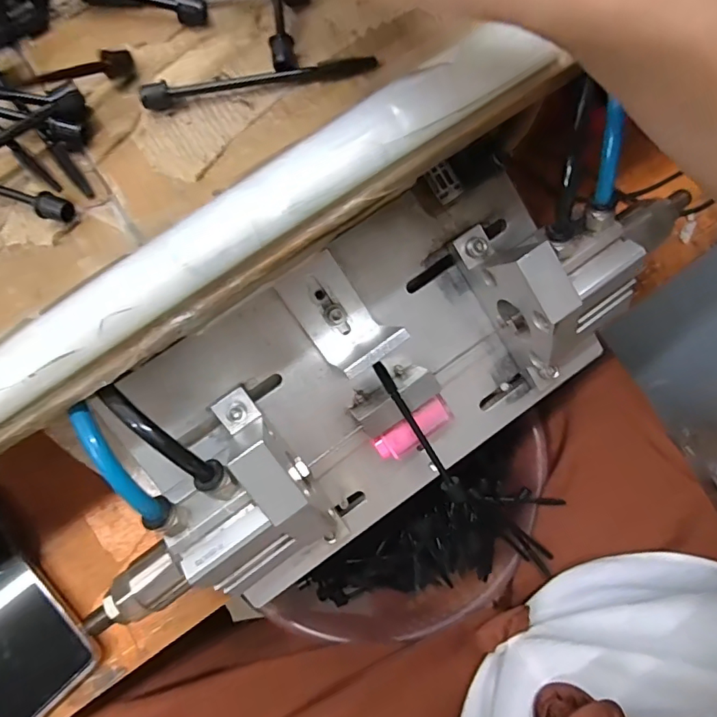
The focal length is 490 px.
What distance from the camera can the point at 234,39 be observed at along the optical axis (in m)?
0.217

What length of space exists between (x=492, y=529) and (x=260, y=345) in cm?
32.9

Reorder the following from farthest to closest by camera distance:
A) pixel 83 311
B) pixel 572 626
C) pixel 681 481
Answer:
pixel 681 481, pixel 572 626, pixel 83 311

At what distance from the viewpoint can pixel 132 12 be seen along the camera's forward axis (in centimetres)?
21.8

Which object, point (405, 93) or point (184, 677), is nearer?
point (405, 93)

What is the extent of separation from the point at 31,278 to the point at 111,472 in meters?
0.087

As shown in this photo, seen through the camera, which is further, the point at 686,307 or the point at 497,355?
the point at 686,307

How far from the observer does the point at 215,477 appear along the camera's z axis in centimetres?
21.9

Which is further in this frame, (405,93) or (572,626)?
(572,626)

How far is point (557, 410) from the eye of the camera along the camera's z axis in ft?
1.626

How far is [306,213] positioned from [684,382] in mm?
908

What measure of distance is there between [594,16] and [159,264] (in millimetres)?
166

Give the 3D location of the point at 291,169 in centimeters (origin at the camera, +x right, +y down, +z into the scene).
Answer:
(-2.6, -7.4, 19.3)

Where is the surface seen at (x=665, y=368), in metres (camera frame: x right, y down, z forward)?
(0.557, 0.018, 0.892)

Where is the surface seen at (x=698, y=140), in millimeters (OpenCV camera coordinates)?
(131, -84, 190)

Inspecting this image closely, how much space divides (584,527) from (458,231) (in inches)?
12.63

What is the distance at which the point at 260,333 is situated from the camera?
0.938ft

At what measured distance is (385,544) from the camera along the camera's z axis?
490 millimetres

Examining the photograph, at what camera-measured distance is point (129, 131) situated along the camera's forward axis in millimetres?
212

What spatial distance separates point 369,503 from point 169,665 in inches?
10.13

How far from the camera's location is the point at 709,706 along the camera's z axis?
0.300 meters

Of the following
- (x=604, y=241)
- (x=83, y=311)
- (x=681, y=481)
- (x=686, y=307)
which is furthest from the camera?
(x=686, y=307)

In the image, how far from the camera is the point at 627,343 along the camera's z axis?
3.028 feet
